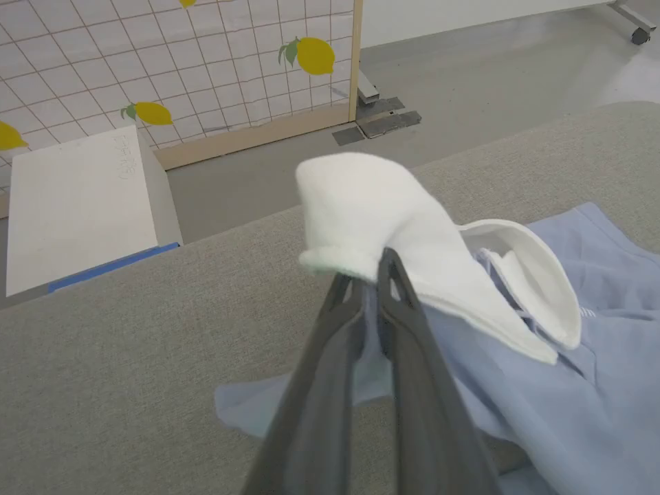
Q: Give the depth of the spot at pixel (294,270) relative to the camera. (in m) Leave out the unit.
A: 0.287
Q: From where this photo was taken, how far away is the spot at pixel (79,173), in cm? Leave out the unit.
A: 60.4
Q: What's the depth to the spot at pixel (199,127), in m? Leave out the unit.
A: 0.715
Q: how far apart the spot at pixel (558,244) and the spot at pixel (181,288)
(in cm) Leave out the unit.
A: 32.6
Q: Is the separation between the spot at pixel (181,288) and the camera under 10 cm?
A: no
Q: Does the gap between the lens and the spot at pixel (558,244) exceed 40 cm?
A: no
